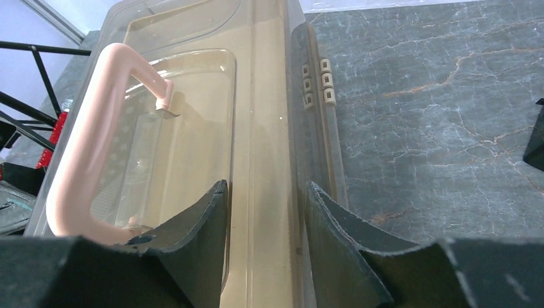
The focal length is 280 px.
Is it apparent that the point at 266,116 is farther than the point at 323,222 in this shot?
Yes

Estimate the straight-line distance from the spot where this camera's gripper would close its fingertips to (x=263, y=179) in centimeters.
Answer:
0.5

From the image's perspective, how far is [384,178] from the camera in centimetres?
32.3

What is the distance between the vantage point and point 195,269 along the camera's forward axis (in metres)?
0.08

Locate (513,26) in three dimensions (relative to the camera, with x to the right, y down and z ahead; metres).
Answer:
(0.299, -0.158, 0.339)

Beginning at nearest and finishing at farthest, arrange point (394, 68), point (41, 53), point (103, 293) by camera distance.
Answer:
point (103, 293) → point (394, 68) → point (41, 53)

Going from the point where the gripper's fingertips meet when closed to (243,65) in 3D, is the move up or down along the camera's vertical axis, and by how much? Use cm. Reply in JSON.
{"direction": "up", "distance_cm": 7.9}

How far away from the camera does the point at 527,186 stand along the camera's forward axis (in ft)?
0.89

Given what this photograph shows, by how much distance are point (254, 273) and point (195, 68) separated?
16.3 centimetres

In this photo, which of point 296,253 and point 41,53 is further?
point 41,53

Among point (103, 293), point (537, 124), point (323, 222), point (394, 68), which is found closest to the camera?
point (103, 293)

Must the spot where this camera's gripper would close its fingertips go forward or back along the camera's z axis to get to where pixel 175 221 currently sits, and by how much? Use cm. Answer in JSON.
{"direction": "back", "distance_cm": 5.9}

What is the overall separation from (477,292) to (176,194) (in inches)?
7.19

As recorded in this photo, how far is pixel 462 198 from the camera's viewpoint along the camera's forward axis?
286 mm

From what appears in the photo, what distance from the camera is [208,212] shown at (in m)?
0.10

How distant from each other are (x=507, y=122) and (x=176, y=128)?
0.34 meters

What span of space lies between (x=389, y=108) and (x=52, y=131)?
0.62 m

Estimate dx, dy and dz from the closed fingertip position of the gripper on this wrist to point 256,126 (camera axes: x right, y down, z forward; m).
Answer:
(-0.007, -0.035, 0.019)

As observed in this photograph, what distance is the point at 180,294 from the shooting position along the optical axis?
64 millimetres

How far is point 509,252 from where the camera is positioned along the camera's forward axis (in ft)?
0.10

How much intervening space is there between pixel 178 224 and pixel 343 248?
0.166 ft

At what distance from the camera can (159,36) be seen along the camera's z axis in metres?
0.24

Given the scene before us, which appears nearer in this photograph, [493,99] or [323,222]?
[323,222]

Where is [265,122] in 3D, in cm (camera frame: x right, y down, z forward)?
(-0.3, -2.0, 16.7)

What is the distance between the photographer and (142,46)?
0.24 m

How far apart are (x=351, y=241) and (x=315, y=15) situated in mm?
478

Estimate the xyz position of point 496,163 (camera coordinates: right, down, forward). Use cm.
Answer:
(23.7, 0.8, 28.8)
